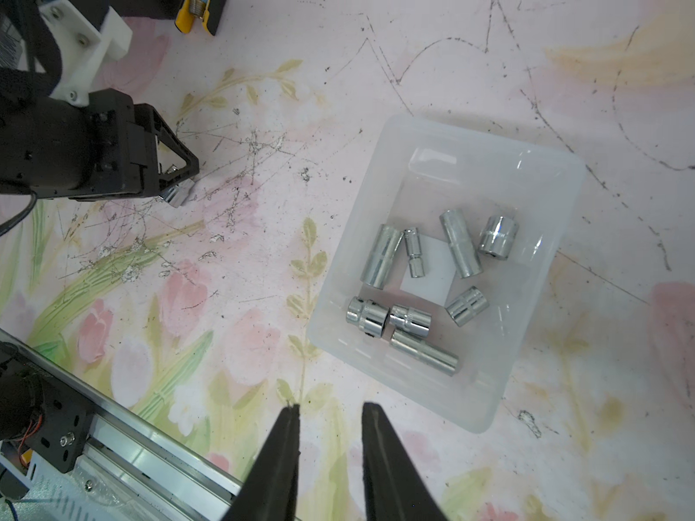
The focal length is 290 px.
Q: The long chrome steel socket @ (463, 250) on the left side of the tool?
A: No.
Q: Please estimate how far the slim socket @ (379, 263) lies ahead of the gripper tips along its pointing axis. I need it in mm. Leave out the unit.
A: 141
Q: How far must the arm move sideways so the gripper is aligned with the slim socket @ (379, 263)? I need it in mm.
A: right by 39
Q: How far does the hand need to go straight ahead to be even with the long chrome steel socket @ (463, 250)? I need it in mm. Leave out the unit.
A: 130
